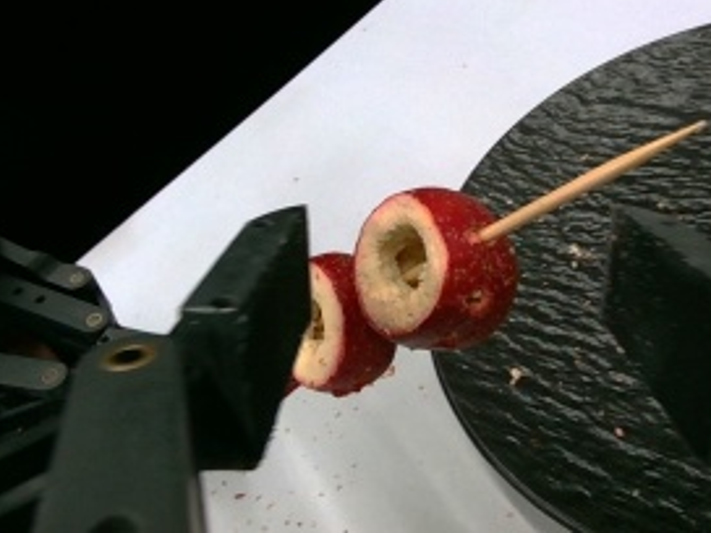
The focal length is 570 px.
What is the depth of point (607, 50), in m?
0.303
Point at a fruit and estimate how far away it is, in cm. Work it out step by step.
Location: (437, 278)
Opposite edges: (356, 269), (516, 269)
Size in the image = 516 - 356 = 160 px
Real size ≈ 3.2 cm
Distance = focal length * real size / size in the image = 570 * 3.2 / 160 = 11.4 cm
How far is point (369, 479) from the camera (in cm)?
20.6
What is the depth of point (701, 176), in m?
0.205
